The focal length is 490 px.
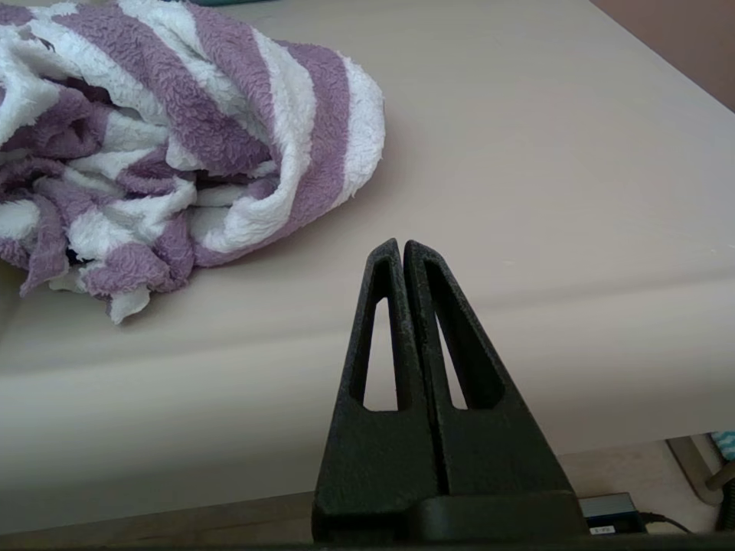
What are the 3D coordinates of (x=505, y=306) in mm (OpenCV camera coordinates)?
(56, 13, 199)

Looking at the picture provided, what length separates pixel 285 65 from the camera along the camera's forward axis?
0.671ft

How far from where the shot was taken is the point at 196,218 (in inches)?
9.11

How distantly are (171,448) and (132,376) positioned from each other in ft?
0.102

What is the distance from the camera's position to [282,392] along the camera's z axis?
0.606ft

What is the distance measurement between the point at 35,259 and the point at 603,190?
25.1cm

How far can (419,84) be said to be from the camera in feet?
1.041

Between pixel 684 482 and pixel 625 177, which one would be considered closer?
pixel 625 177

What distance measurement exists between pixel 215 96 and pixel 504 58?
214 mm

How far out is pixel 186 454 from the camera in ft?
0.609

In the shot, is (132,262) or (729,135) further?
(729,135)

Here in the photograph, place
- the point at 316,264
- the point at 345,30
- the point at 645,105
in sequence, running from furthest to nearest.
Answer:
the point at 345,30, the point at 645,105, the point at 316,264

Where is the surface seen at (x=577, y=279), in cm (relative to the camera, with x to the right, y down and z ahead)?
(8.9, 0.2, 20.7)

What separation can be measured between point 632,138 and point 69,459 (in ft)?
1.006

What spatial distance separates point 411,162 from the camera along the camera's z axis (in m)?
0.266

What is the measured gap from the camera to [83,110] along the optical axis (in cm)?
20.2

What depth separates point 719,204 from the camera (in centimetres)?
23.0

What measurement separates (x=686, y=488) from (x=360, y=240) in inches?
42.50

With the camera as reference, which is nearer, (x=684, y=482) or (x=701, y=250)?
(x=701, y=250)

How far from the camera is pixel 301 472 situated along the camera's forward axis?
0.200 m

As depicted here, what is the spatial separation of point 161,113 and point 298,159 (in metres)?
0.071

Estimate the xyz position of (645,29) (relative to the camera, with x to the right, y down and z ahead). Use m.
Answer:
(0.278, -0.246, 0.487)

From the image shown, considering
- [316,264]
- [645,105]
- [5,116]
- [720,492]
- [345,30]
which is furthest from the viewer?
[720,492]
